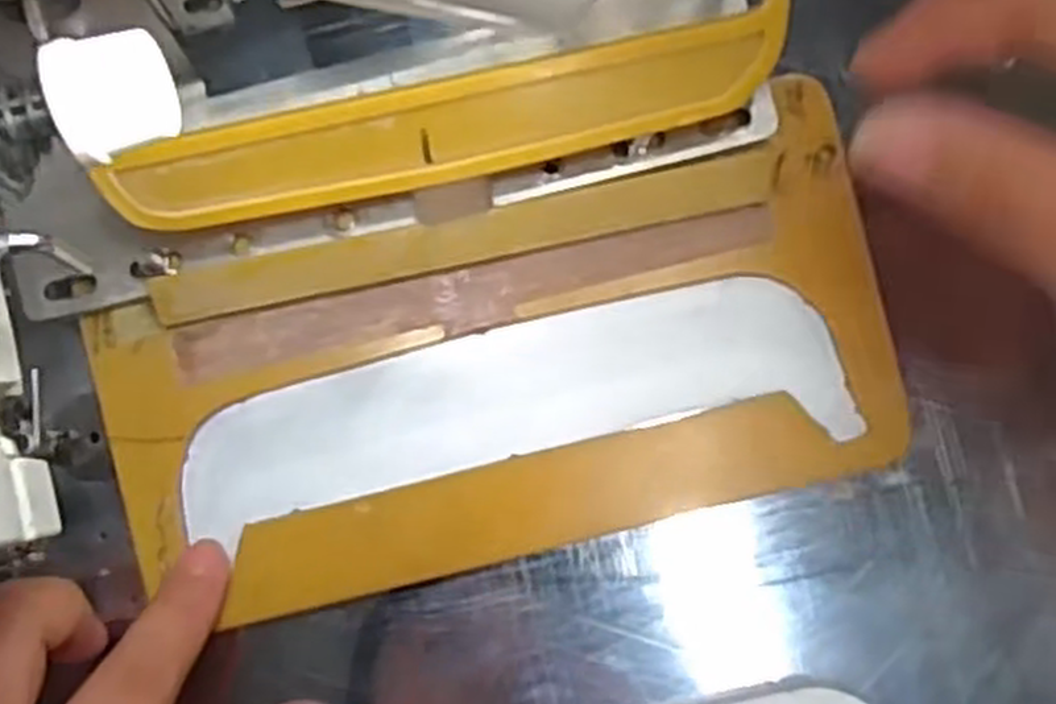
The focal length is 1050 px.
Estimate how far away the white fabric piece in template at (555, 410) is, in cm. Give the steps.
Edge pixels: (181, 470), (836, 349)
Physical size ≈ 19.4 cm
Size in the image = √((836 − 181)² + (470 − 349)²) = 666 px
Distance from the camera = focal length × physical size / size in the image = 1050 × 19.4 / 666 = 30.6 cm
